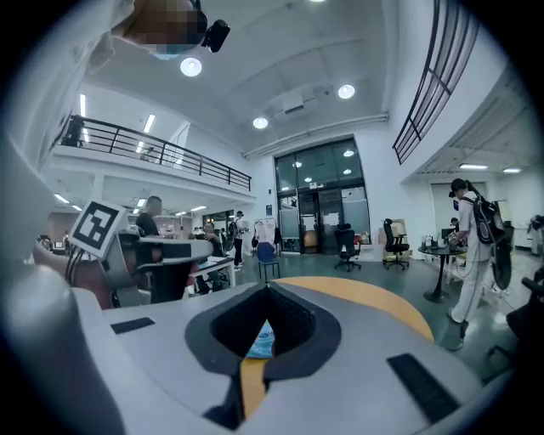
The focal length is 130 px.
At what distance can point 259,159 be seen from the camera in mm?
5539

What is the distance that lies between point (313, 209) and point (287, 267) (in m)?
2.37

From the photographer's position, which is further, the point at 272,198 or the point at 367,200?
the point at 272,198

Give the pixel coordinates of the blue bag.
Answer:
(261,340)

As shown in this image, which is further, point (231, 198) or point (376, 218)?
point (231, 198)

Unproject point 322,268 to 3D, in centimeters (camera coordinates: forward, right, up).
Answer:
(310.6, 134.1, -132.1)

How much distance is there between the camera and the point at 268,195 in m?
5.30

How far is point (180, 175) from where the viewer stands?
9.447ft

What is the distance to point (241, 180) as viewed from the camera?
522.7 cm

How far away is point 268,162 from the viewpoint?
17.488 ft

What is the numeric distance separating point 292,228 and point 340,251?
2.49m

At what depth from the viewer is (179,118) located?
10.539ft

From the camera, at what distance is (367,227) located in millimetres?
3727

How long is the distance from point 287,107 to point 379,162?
3.44m

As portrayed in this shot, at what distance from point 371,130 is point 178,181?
646.3 centimetres

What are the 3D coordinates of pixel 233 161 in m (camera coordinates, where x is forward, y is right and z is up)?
(4.925, -1.562, 2.336)

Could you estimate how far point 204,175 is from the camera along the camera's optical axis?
381.5 centimetres
